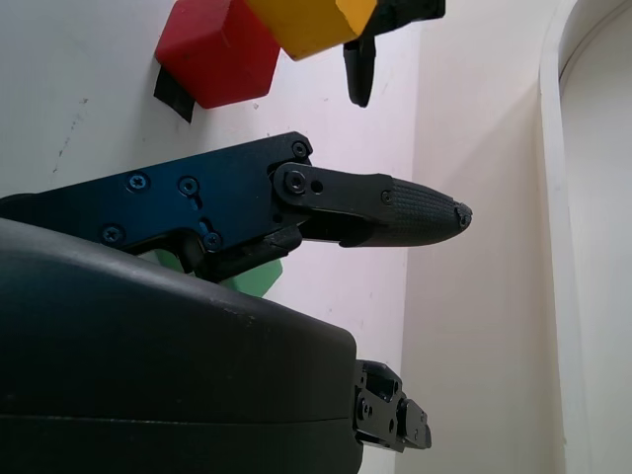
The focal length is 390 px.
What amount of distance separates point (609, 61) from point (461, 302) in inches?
24.42

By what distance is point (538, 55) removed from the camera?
0.867 metres

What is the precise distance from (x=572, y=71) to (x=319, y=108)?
750 mm

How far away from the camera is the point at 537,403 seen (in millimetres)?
662

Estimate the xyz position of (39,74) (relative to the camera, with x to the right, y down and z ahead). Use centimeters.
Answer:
(-11.9, -6.9, 16.1)

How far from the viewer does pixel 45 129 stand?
16.3cm

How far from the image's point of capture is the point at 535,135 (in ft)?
2.672

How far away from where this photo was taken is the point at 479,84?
891 millimetres

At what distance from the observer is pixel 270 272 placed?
223 millimetres

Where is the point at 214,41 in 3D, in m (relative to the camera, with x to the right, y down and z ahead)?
(-0.057, -0.101, 0.199)

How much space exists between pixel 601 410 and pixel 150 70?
81.4 cm

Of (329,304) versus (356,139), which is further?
(356,139)

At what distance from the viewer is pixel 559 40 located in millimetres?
754

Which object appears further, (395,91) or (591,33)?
(591,33)

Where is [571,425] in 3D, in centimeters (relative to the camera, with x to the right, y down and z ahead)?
(36.4, 27.6, 56.7)

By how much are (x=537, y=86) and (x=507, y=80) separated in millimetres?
117

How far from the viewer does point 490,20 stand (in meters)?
0.933

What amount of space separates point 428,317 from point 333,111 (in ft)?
1.544

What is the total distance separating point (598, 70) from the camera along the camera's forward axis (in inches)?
32.79

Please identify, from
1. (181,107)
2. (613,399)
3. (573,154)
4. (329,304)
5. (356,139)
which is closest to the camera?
(181,107)

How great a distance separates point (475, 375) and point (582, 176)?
459 mm

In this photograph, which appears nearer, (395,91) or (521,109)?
(395,91)

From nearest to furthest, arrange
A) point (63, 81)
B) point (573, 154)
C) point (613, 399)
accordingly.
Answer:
point (63, 81) < point (613, 399) < point (573, 154)
